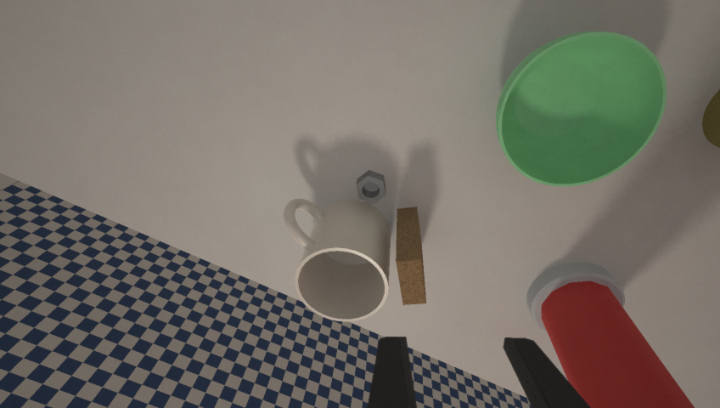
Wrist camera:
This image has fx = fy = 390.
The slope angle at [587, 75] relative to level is 1 degree.
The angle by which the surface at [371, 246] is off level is 90 degrees.
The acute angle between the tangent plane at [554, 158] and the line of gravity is 31 degrees.
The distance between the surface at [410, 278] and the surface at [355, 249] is 51 mm.
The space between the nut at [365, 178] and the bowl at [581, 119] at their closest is 106 mm.
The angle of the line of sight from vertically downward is 29 degrees.
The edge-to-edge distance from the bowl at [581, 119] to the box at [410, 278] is 95 mm.
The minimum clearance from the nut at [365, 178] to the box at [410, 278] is 23 mm.
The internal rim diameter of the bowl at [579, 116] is 105 mm.
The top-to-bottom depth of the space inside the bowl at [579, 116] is 49 mm.
